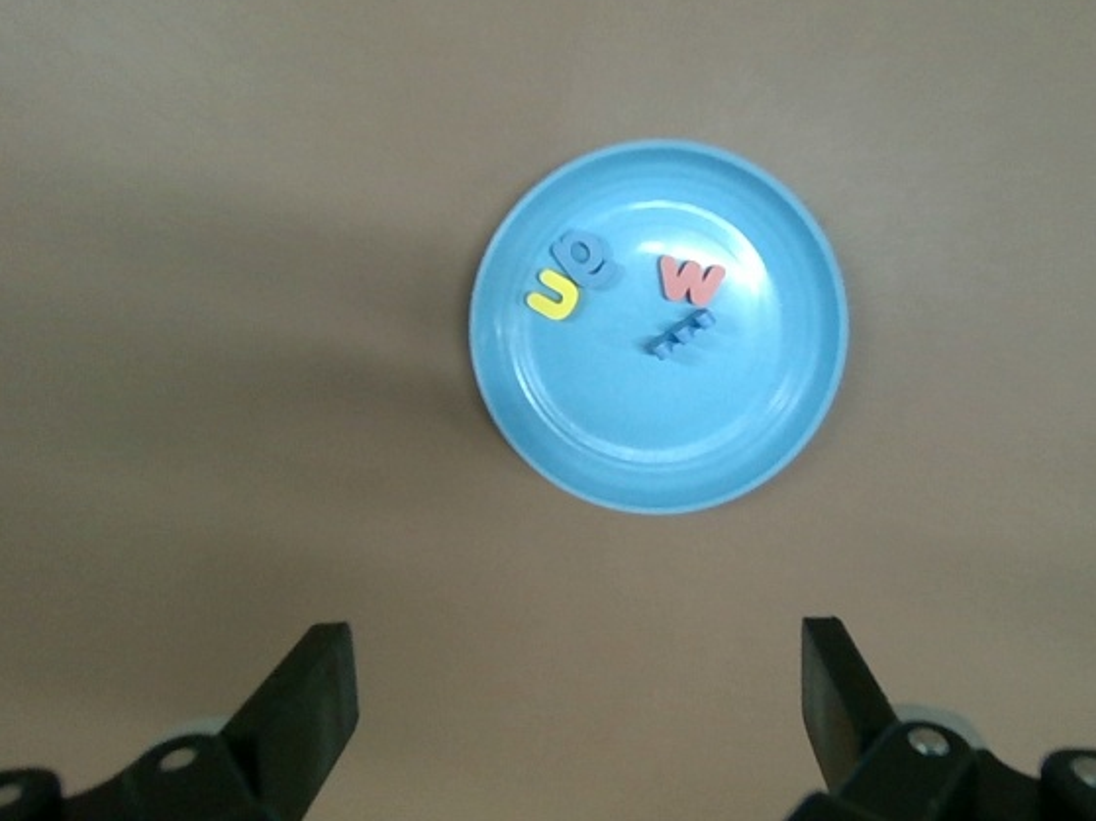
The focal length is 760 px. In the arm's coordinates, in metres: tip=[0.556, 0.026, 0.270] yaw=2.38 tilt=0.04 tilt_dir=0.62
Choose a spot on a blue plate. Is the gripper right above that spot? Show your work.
Blue plate: pixel (653, 400)
Spot straight below the gripper: (609, 387)
Offset right in the picture ≈ 0.024 m
Offset up in the picture ≈ -0.008 m
Picture right, in the arm's axes = (cos(yaw), sin(yaw)) = (cos(2.38), sin(2.38)) = (-0.724, 0.690)
Picture up, in the arm's axes = (-sin(yaw), cos(yaw)) = (-0.690, -0.724)
Move = offset right * picture right + offset up * picture up = 0.024 * (-0.724, 0.690) + (-0.008) * (-0.690, -0.724) = (-0.012, 0.022) m
New position = tip + move = (0.556, 0.026) + (-0.012, 0.022) = (0.544, 0.048) m
Distance to move = sqrt((-0.012)^2 + 0.022^2) = 0.025 m
Lined up (within 0.02 m)? 0.025 >= 0.02, so no
